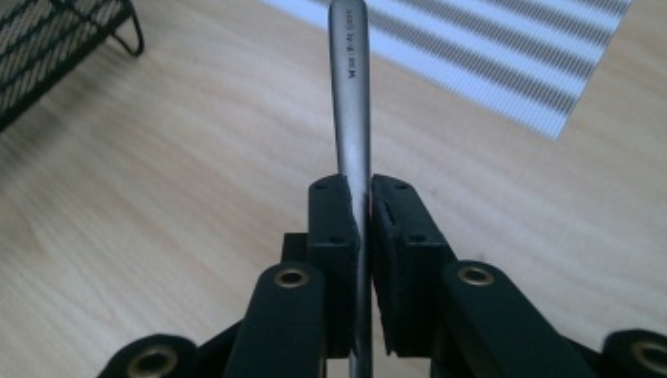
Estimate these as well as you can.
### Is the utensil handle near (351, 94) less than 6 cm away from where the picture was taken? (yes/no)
No.

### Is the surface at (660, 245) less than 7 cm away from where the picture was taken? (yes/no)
No.

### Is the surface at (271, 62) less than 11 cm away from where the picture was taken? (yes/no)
No.

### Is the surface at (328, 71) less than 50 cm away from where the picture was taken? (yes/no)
Yes.

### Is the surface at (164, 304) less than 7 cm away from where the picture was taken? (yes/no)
No.

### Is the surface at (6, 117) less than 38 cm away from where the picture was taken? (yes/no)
Yes.

